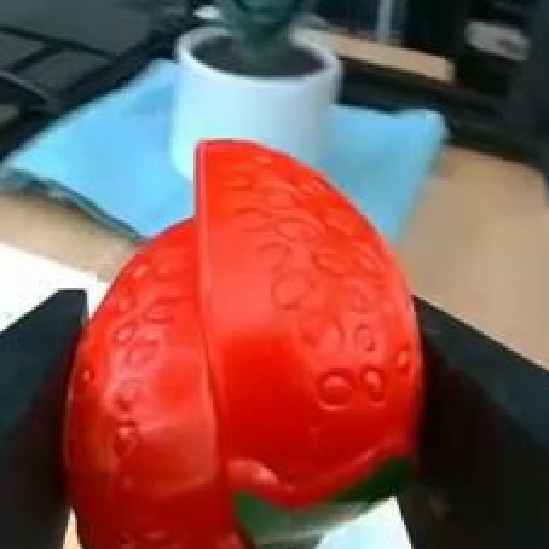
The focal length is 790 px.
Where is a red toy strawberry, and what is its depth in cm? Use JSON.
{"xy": [245, 366], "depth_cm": 7.1}
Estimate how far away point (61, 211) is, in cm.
43.5
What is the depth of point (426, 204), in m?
0.474
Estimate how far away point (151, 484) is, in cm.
7.2
